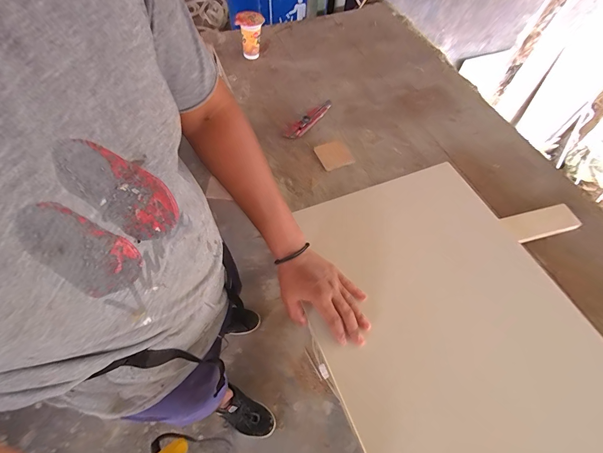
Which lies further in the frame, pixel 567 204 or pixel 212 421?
pixel 212 421

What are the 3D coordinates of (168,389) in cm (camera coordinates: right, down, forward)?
(-19.9, 24.3, 46.8)

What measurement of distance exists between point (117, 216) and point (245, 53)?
77.4 cm

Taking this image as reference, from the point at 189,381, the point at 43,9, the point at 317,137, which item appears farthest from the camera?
the point at 317,137

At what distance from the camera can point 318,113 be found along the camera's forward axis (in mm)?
753

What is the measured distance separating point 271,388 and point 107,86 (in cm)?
117.7

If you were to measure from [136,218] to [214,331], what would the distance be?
300 millimetres

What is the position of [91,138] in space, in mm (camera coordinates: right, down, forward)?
(-137, -57, 205)

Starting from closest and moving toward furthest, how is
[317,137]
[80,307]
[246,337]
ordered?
[80,307] < [317,137] < [246,337]

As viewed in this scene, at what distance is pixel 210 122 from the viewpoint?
0.382 metres

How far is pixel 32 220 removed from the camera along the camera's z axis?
185 mm

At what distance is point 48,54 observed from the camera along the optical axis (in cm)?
17.2

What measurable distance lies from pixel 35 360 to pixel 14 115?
184 millimetres

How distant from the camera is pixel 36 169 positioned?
0.590 feet

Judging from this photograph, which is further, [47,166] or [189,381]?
[189,381]

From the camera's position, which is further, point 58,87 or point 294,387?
point 294,387

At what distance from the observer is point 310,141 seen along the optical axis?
0.713 meters

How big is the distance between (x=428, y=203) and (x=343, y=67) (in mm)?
501

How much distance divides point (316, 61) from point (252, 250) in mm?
820

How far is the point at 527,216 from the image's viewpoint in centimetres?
60.8

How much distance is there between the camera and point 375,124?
759mm

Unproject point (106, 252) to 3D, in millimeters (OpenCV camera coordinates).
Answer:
(-155, 21, 249)

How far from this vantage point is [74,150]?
19.8cm
